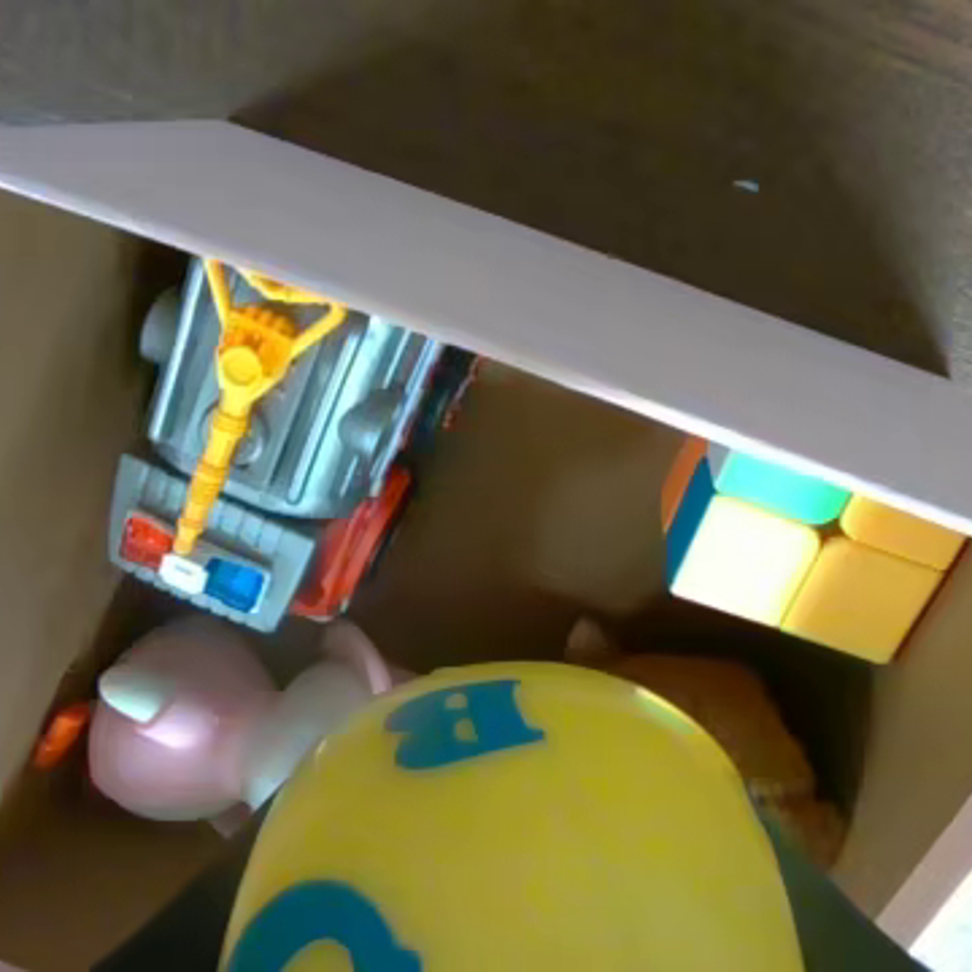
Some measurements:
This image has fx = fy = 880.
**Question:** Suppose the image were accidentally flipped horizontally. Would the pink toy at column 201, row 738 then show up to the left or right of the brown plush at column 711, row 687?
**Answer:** Right.

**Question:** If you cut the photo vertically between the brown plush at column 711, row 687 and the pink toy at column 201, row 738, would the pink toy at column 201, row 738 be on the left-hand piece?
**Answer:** Yes.

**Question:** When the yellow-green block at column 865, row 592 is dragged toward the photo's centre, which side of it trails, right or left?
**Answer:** Right.

